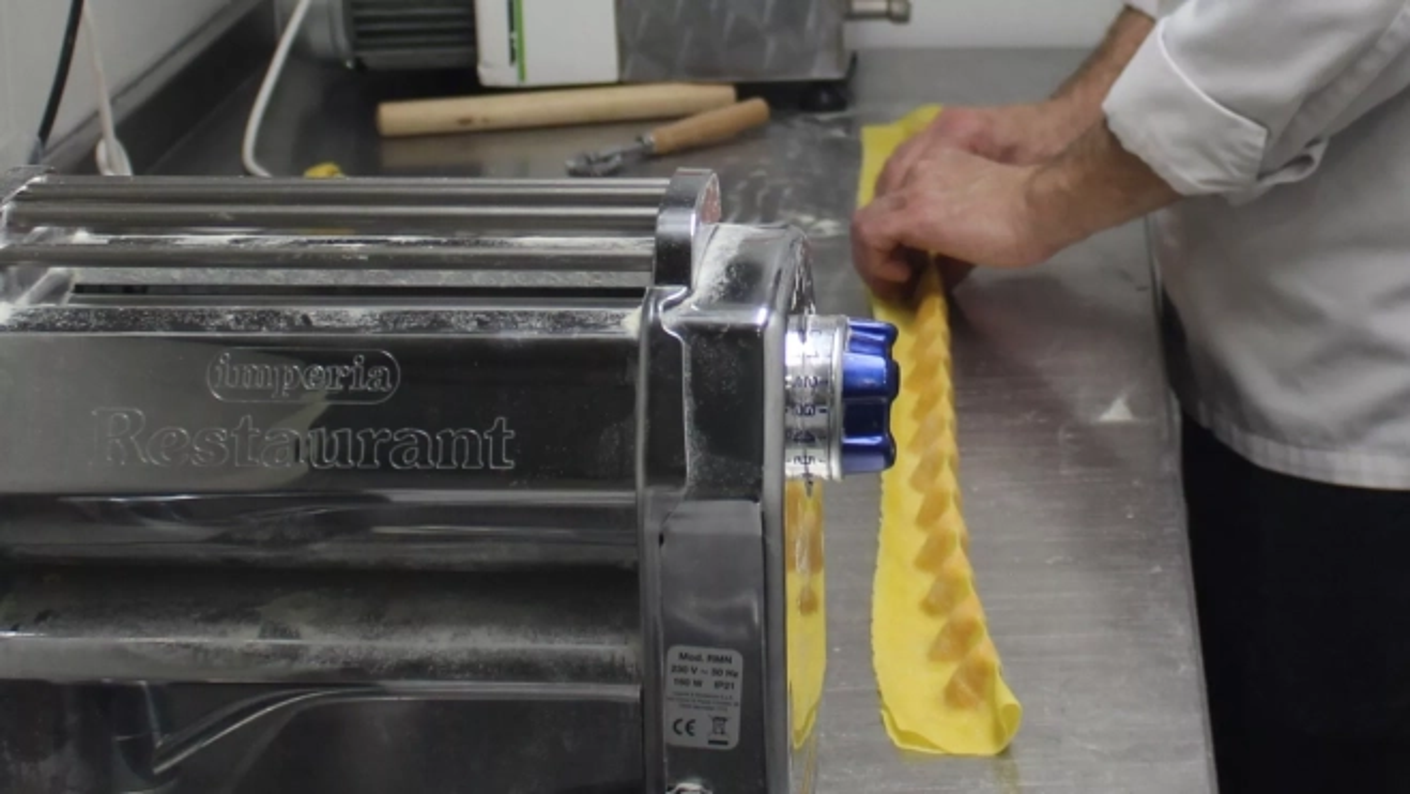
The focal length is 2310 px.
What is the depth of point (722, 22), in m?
1.893
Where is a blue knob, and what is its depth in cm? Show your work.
Pixel: (869, 397)
Edges: (863, 474), (871, 322)
Apparent span = sqrt((871 - 863)^2 + (474 - 322)^2) = 152 px
Physical span ≈ 6.8 cm
Distance from the camera = focal length * physical span / apparent span = 2310 * 6.8 / 152 = 103.3 cm
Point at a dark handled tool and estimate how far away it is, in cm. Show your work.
Pixel: (675, 138)
Edges: (568, 172), (767, 110)
Apparent span = sqrt((767 - 568)^2 + (172 - 110)^2) = 208 px
Physical span ≈ 16.7 cm
Distance from the camera = focal length * physical span / apparent span = 2310 * 16.7 / 208 = 185.5 cm
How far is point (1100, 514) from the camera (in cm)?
139.6
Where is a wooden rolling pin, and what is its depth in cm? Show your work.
Pixel: (548, 110)
Edges: (377, 118), (732, 97)
Apparent span = sqrt((732 - 377)^2 + (118 - 97)^2) = 356 px
Physical span ≈ 29.2 cm
Distance from the camera = focal length * physical span / apparent span = 2310 * 29.2 / 356 = 189.5 cm
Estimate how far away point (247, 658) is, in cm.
104.2
